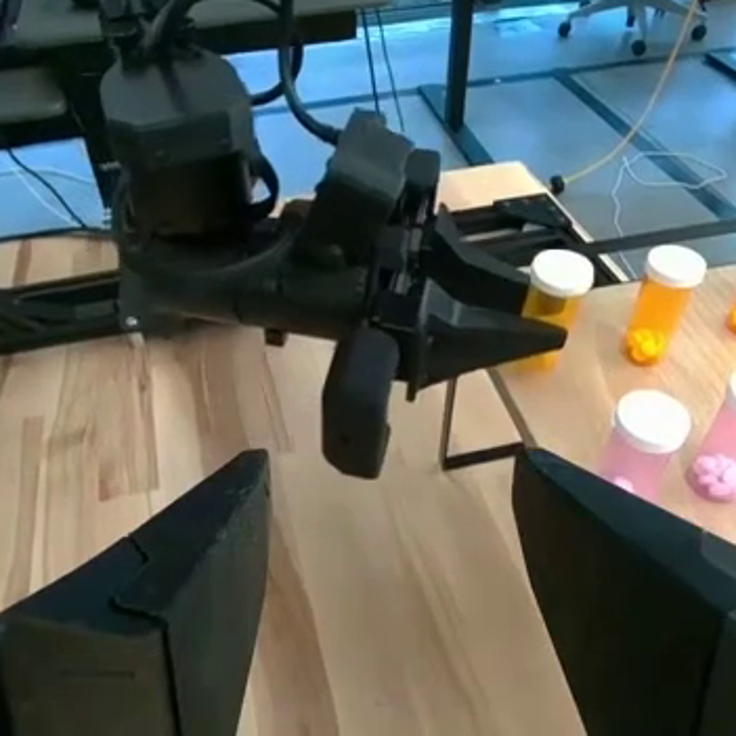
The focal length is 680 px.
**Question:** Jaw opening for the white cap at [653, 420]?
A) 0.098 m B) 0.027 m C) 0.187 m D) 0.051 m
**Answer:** B) 0.027 m

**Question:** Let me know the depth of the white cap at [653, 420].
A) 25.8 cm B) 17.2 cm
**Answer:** A) 25.8 cm

